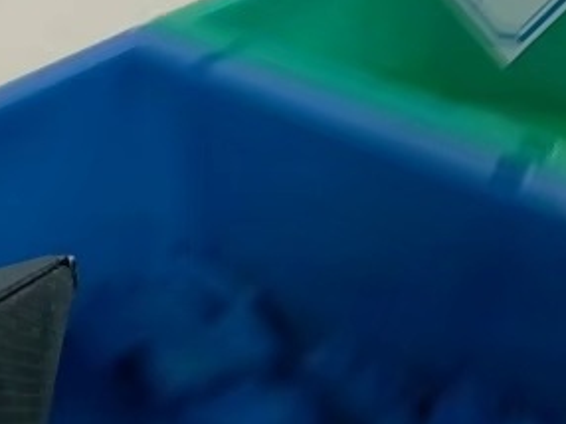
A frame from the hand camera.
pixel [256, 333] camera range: 21 cm
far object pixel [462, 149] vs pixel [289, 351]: pixel [289, 351]
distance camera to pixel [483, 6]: 27 cm
